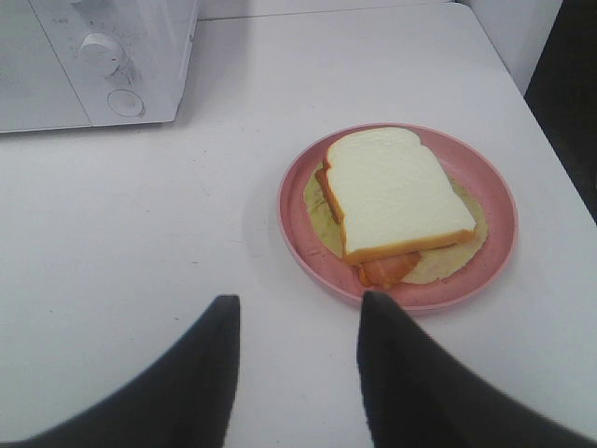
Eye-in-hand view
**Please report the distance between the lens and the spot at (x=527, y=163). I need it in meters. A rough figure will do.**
~0.48 m

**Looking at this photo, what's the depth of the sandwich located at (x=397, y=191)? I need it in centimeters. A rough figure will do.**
~40 cm

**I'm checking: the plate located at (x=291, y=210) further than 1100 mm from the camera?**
no

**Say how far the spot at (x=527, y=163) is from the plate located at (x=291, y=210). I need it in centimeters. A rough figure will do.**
~25 cm

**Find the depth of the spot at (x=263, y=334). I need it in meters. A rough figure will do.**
~0.38 m

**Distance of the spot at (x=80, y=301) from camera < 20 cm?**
no

